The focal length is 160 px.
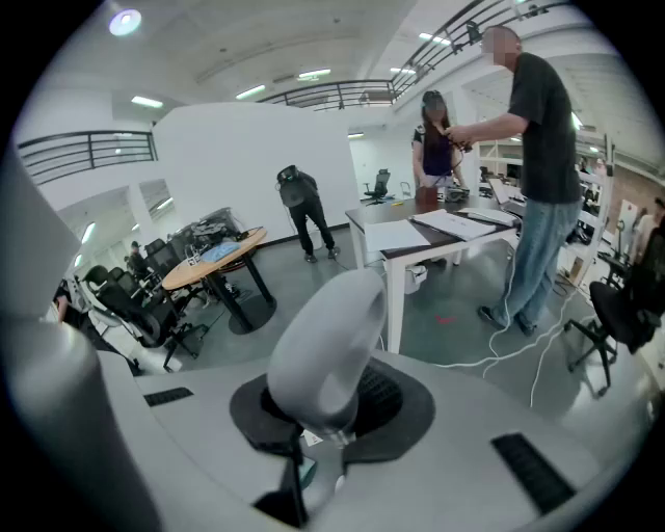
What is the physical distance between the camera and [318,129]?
2.23 m

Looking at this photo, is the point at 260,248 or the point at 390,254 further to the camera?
the point at 260,248

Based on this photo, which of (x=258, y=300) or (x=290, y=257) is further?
(x=290, y=257)

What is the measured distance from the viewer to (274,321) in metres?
1.40

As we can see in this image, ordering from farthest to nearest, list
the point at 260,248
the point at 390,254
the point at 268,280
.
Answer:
the point at 260,248 → the point at 268,280 → the point at 390,254

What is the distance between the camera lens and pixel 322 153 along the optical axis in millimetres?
2447

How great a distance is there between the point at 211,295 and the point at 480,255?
3523 millimetres

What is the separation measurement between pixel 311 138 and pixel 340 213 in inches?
59.24

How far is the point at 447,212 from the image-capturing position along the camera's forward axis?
726 millimetres

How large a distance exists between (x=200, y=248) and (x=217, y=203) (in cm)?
231.5

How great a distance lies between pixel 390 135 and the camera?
3.49 meters

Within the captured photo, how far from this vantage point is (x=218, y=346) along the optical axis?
3.964 feet

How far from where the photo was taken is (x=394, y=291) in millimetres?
575

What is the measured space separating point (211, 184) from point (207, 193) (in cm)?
21.2

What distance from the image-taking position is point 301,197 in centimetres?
158.8

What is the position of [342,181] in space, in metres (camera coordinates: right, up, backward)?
(0.117, 1.656, -2.736)

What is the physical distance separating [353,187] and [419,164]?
189.9 centimetres

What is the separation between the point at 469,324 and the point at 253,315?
1961 millimetres

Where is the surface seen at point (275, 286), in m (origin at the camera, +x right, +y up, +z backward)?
(-0.757, -0.220, -1.888)

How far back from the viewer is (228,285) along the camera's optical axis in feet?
6.08

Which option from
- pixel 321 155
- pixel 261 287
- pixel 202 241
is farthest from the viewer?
pixel 321 155

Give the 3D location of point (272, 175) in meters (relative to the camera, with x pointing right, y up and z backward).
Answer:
(-1.155, 1.709, -2.493)
